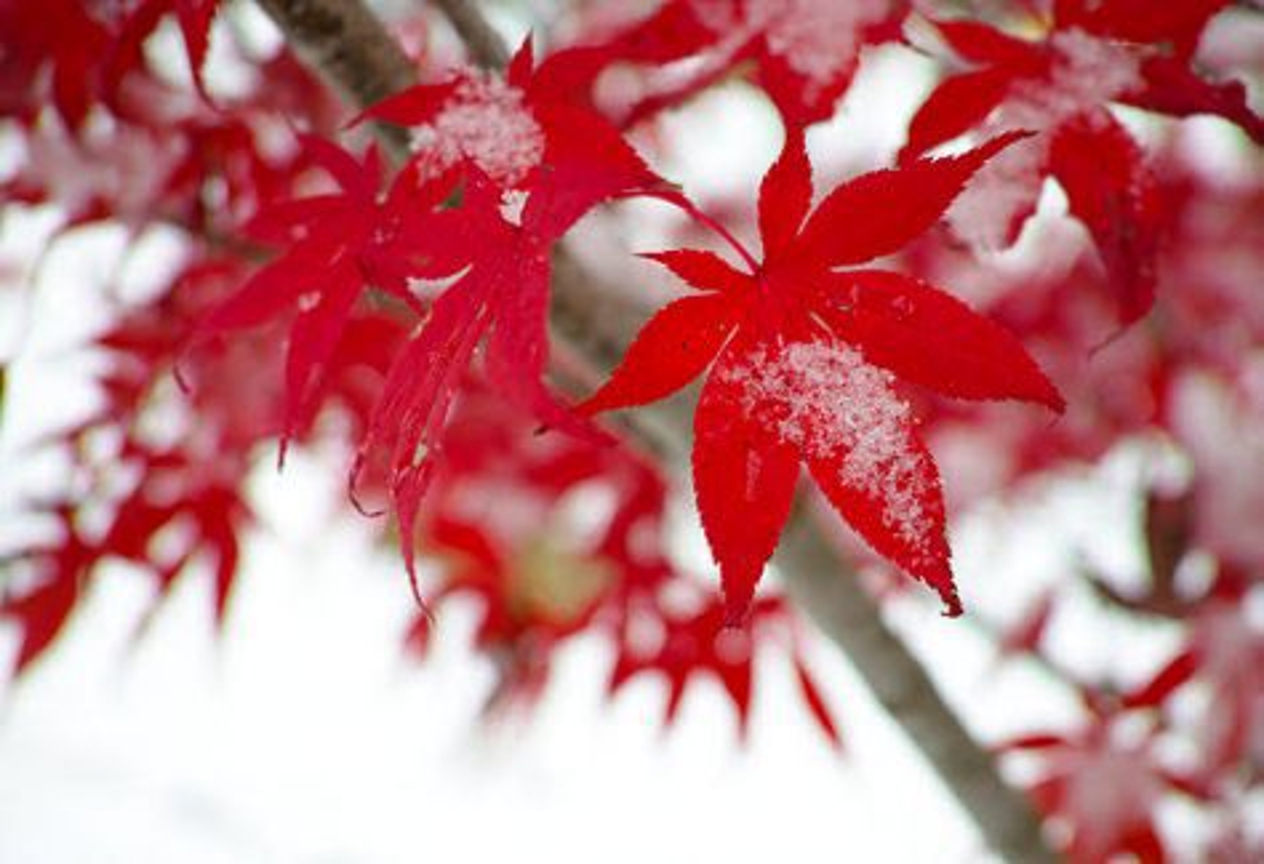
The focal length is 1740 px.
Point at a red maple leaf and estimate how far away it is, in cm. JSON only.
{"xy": [494, 244], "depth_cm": 22.0}
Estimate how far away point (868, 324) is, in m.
0.218
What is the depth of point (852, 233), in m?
0.217
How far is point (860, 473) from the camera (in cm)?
21.2
